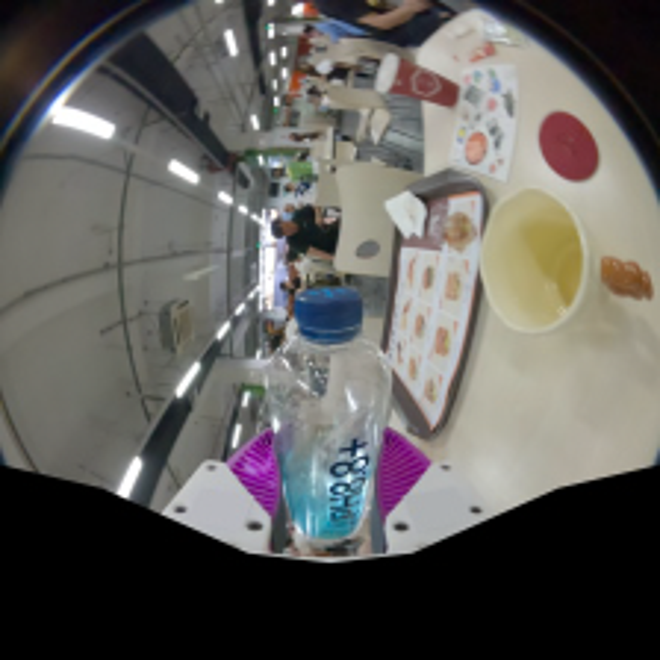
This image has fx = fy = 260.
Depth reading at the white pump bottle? white pump bottle not found
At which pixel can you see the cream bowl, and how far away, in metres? (534, 260), 0.15 meters
